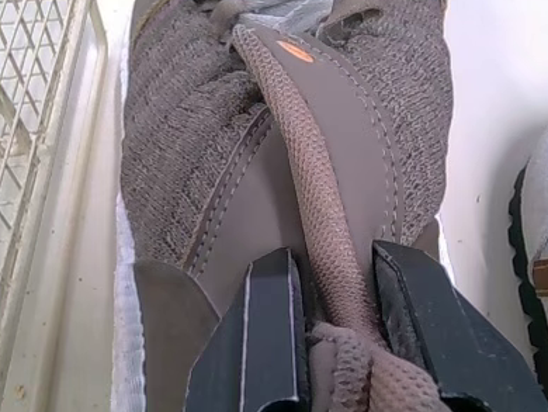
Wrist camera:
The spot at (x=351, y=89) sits 5 inches from the camera.
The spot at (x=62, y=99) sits 8 inches from the camera.
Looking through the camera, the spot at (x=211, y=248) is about 4 inches away.
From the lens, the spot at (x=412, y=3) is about 6 inches away.
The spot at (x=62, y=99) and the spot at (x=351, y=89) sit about 5 inches from each other.
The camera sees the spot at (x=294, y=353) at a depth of 3 inches.
